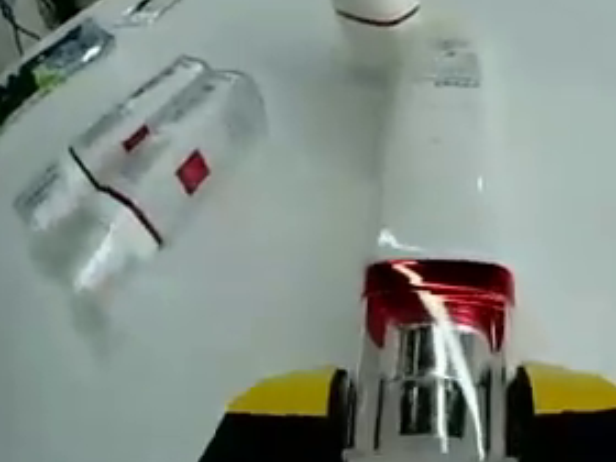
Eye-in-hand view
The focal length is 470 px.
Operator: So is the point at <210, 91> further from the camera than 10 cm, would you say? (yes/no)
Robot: yes
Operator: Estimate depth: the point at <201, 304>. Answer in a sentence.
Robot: The point at <201, 304> lies at roughly 16.8 cm from the camera.
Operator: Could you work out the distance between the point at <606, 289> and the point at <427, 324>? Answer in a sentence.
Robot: The estimated distance from the point at <427, 324> to the point at <606, 289> is 7.1 cm.
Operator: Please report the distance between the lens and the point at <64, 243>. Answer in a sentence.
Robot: The point at <64, 243> is at a depth of 21.1 cm.
